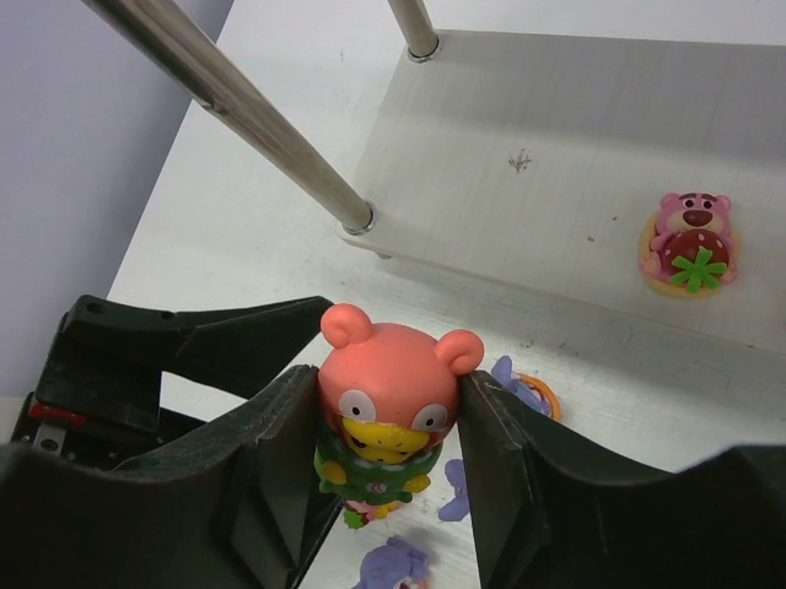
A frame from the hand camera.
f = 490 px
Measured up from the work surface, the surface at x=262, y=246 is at 0.0 centimeters.
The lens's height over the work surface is 39.4 centimeters.
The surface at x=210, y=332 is 21.4 centimeters above the work surface.
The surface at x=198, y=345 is 21.4 centimeters above the work surface.
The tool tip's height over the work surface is 25.7 centimeters.
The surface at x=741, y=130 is 6.6 centimeters above the work surface.
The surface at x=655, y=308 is 6.6 centimeters above the work surface.
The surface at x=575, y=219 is 6.6 centimeters above the work surface.
